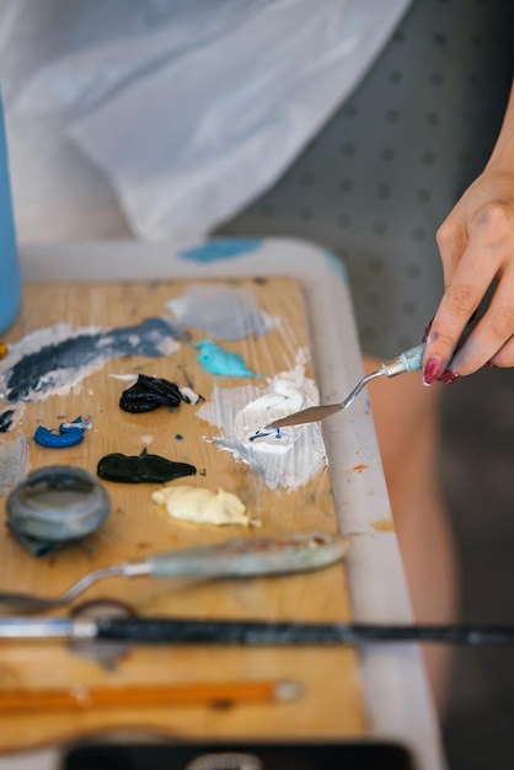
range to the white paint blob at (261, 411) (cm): 79.8
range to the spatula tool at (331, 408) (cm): 79.5
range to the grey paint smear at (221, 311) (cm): 89.7
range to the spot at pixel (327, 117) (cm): 106.0
